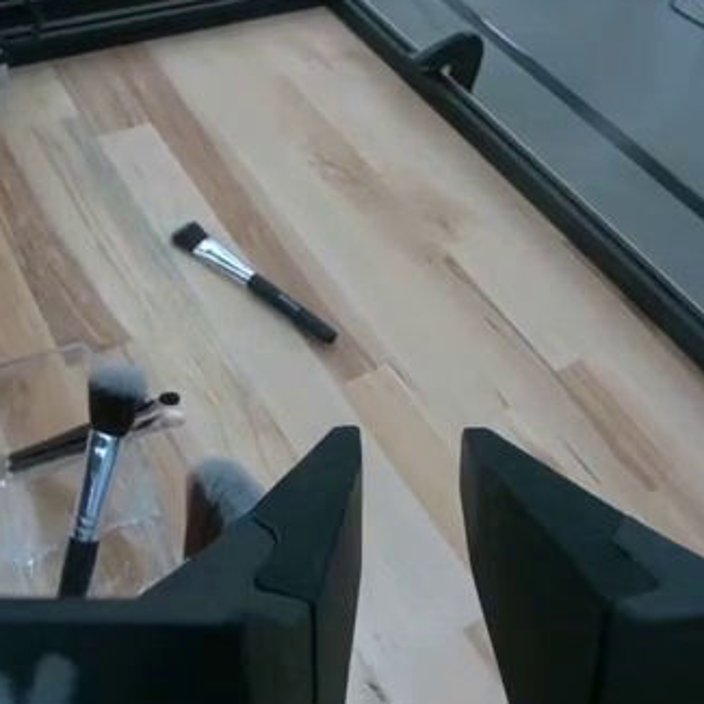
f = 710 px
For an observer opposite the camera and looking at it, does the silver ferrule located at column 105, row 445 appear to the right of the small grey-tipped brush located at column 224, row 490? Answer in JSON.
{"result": "yes"}
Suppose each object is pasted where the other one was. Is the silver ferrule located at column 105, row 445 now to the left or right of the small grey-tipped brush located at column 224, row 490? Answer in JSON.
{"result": "right"}
